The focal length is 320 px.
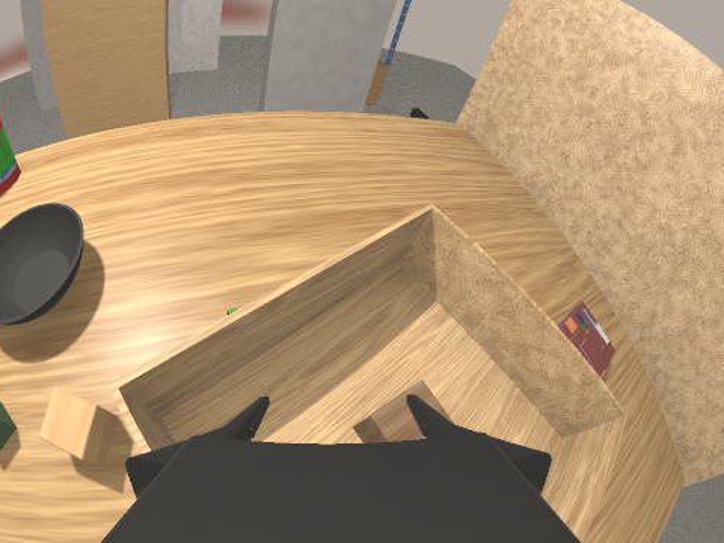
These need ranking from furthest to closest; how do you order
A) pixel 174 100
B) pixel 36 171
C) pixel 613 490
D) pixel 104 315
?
pixel 174 100 → pixel 36 171 → pixel 613 490 → pixel 104 315

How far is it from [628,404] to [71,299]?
1.942ft

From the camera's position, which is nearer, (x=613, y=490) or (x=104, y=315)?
(x=104, y=315)

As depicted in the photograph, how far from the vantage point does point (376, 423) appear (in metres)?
0.161

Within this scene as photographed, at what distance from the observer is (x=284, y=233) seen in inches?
10.98

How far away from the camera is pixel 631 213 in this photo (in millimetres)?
329

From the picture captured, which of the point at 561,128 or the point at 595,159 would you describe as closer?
the point at 595,159

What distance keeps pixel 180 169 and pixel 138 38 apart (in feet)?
5.403

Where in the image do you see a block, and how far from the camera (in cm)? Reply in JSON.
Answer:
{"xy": [79, 427], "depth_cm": 10.9}

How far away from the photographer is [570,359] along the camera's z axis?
0.199 meters

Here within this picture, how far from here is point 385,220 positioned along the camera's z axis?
32.7cm

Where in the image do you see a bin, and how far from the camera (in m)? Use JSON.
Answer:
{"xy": [383, 352], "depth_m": 0.234}

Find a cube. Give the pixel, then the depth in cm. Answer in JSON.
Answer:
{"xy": [2, 415], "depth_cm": 9.6}

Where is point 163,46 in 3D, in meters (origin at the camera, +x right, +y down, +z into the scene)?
(-1.024, -1.222, 1.159)

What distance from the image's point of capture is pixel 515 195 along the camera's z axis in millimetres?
461

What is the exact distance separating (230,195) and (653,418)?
1.988ft

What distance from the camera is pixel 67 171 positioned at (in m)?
0.244

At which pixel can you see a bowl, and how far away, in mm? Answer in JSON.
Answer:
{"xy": [29, 264], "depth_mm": 170}

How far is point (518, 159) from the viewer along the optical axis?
487 millimetres

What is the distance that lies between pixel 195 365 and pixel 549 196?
526 mm

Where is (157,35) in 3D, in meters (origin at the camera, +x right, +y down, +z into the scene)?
(-1.033, -1.257, 1.093)
